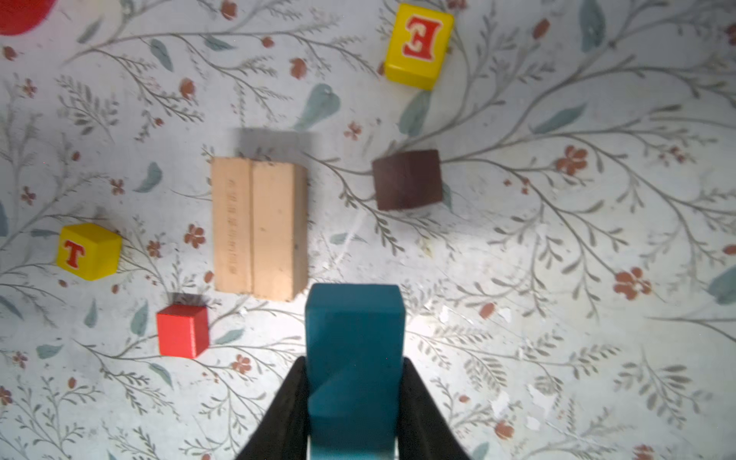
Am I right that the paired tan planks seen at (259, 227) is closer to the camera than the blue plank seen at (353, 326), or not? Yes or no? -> no
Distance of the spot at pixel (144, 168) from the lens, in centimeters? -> 18.5 cm
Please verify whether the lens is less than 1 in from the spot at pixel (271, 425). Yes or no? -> no
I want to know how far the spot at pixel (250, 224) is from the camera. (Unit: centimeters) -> 14.7 cm
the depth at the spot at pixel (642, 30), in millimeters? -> 132 mm
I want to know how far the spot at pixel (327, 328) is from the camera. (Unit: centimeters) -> 7.6 cm
